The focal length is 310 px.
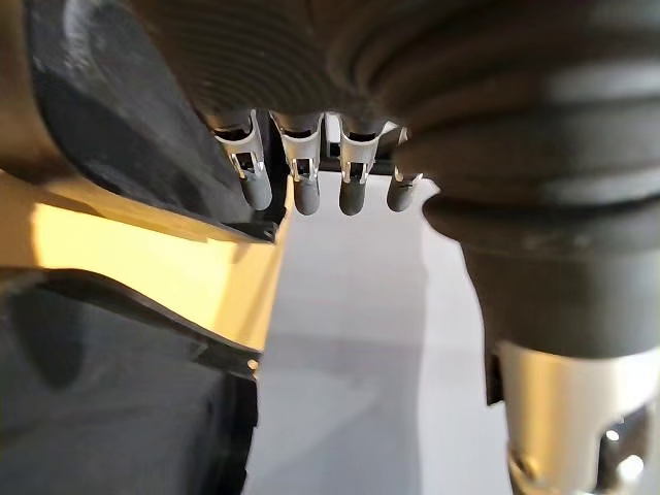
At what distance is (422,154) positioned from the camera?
0.212ft

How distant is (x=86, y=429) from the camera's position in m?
0.123

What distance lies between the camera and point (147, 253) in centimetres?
16.6

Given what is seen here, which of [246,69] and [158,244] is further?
[158,244]

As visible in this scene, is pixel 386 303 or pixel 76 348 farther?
pixel 386 303

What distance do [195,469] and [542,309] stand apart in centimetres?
26.3

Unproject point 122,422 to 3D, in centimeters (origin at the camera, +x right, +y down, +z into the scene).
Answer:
(-10.2, 7.7, 14.5)

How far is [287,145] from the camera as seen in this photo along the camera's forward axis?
12.8cm

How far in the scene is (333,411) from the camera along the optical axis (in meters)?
0.644

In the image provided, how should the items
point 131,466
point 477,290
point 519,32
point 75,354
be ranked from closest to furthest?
point 519,32 < point 477,290 < point 75,354 < point 131,466

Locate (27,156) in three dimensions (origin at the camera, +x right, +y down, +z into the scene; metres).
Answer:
(-0.095, -0.031, 0.093)

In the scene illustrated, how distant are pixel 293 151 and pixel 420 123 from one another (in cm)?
7.7

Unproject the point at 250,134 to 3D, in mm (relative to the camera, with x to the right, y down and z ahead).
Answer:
(-32, -45, 112)

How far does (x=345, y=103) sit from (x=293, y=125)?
33mm

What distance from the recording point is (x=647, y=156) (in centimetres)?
4.2

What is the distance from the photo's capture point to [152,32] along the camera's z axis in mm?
62

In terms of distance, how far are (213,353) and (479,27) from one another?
19.8 centimetres

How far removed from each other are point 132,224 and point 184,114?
0.077 metres

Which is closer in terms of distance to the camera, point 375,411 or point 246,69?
point 246,69

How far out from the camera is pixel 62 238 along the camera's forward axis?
0.116 meters

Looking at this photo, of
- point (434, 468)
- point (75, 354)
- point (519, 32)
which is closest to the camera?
point (519, 32)

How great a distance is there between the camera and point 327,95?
7.6 cm

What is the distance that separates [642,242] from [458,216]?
2.7cm
